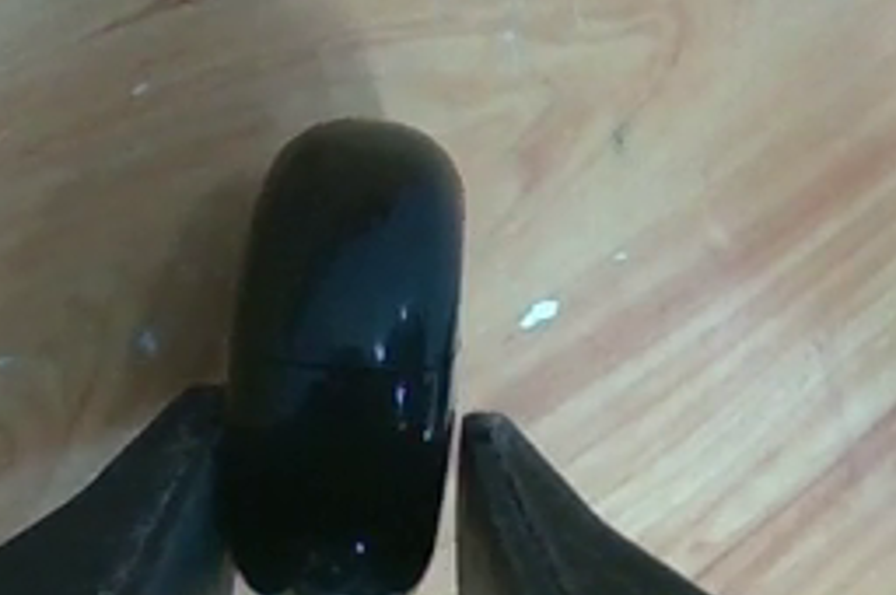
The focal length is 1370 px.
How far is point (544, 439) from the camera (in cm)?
19.5
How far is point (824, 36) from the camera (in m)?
0.204
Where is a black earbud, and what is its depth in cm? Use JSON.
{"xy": [348, 299], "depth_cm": 11.9}
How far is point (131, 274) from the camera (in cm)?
14.4
